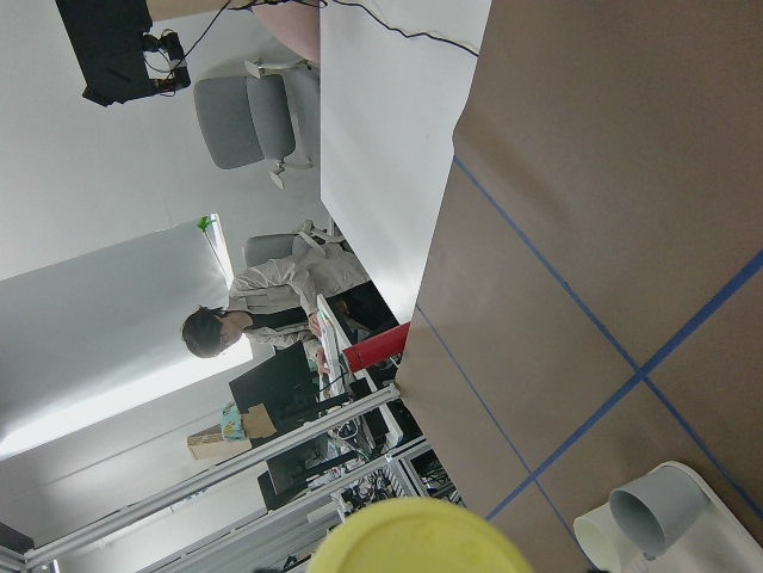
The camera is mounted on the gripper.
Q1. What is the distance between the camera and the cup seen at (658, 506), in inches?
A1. About 22.5 in.

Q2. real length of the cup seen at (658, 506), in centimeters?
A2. 9.7 cm, roughly.

